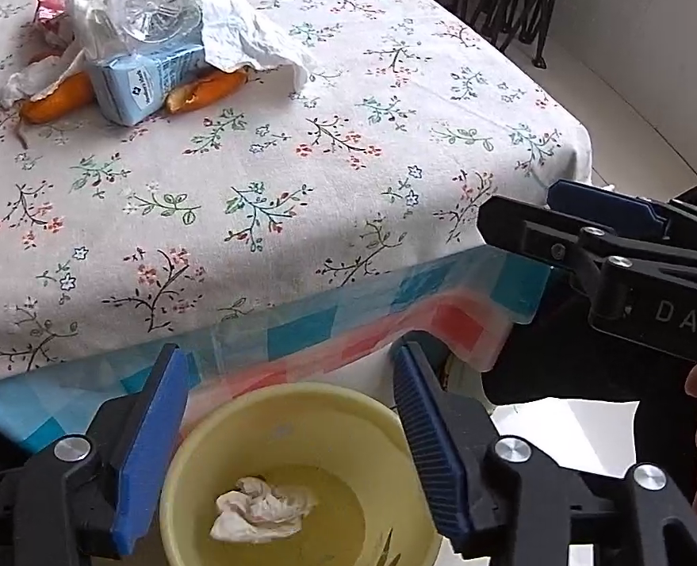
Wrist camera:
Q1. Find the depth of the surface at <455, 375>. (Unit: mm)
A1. Approximately 590 millimeters.

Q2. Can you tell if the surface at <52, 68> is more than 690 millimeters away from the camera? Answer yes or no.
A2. No.

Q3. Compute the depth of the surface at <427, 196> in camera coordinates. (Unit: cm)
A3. Approximately 29.3 centimeters.

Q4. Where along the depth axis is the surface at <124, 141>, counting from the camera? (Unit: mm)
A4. Approximately 290 millimeters.

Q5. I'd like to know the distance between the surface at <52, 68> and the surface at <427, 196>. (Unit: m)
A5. Approximately 0.296 meters.

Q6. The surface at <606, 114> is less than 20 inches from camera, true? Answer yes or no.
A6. No.

